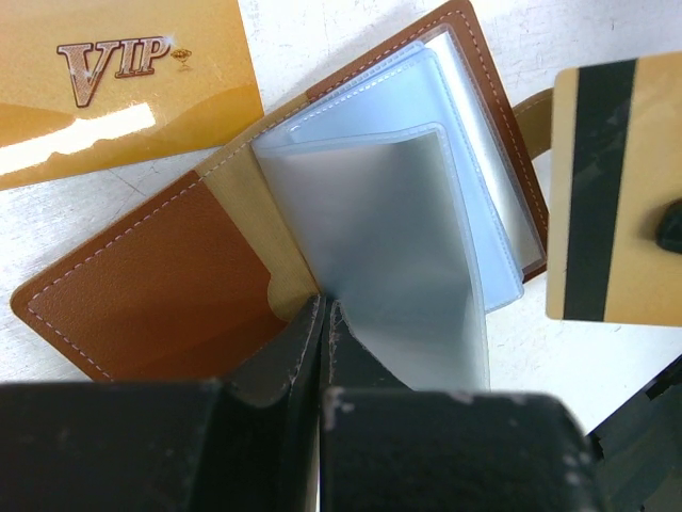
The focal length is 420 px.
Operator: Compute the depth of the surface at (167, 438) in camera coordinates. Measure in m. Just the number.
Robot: 0.031
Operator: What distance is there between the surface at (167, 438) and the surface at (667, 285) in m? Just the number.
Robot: 0.148
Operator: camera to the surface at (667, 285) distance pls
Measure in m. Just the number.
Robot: 0.127
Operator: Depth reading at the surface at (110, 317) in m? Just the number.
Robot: 0.117
